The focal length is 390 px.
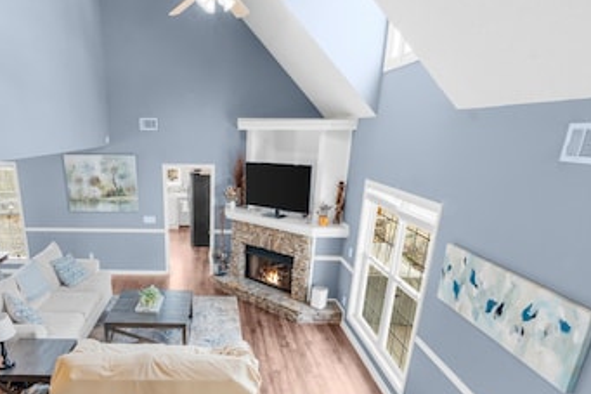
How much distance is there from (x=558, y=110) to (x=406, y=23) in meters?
1.07

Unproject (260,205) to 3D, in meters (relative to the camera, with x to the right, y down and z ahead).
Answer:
(-0.63, 0.19, 6.32)

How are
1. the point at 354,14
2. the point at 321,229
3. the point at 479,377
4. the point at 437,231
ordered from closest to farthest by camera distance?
1. the point at 479,377
2. the point at 437,231
3. the point at 354,14
4. the point at 321,229

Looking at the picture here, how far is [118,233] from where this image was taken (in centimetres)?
665

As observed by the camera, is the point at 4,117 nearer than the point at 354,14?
Yes

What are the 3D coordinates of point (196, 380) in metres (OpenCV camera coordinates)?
(-0.79, 1.46, 2.85)

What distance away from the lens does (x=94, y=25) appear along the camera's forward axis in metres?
5.83

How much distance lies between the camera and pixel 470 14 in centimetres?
251

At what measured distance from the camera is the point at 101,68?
6062 millimetres

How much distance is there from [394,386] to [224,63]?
17.4 ft

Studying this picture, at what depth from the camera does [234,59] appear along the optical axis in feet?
21.8

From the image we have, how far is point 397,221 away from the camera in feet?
14.9

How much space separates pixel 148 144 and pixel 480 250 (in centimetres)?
538

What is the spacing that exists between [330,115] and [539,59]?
4307 millimetres

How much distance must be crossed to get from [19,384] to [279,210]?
416 cm

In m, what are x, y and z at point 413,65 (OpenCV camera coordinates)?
(1.04, -1.20, 4.30)

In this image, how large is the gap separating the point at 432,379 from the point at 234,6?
3.65 metres

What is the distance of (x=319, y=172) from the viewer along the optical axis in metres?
5.94

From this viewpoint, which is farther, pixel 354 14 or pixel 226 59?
pixel 226 59

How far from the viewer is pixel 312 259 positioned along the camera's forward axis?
5.80 m

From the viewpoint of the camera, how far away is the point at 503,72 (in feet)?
8.92

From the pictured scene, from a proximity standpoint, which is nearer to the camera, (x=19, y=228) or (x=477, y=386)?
(x=477, y=386)

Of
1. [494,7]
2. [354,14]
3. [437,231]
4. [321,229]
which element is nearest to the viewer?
[494,7]
